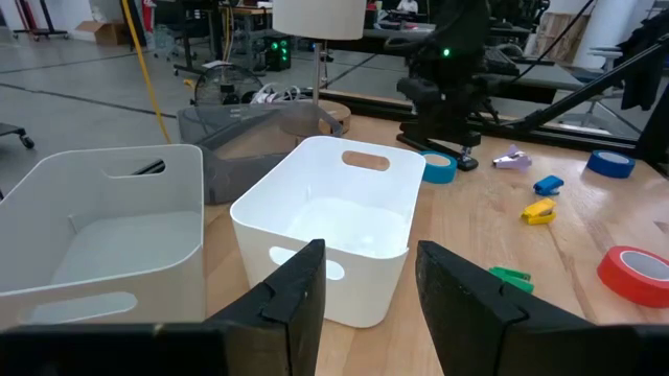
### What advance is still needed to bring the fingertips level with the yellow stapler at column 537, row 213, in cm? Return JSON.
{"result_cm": 28.0}

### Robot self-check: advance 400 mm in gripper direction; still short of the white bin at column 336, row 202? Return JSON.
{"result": false}

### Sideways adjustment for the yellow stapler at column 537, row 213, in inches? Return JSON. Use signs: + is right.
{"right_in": 9.2}

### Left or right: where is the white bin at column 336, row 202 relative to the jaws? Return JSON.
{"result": "left"}

